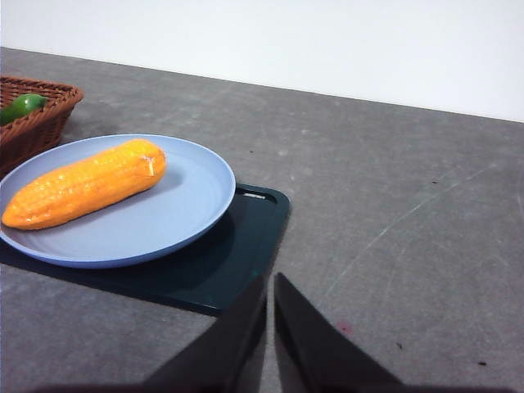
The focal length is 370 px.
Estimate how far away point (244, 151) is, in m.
0.474
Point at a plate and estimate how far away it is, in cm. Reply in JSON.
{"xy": [157, 221], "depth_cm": 32.4}
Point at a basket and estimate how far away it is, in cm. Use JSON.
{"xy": [35, 133], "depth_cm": 37.5}
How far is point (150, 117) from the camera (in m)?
0.541
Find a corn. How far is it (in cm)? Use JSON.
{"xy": [77, 188], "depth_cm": 29.8}
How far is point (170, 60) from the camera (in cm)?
73.5
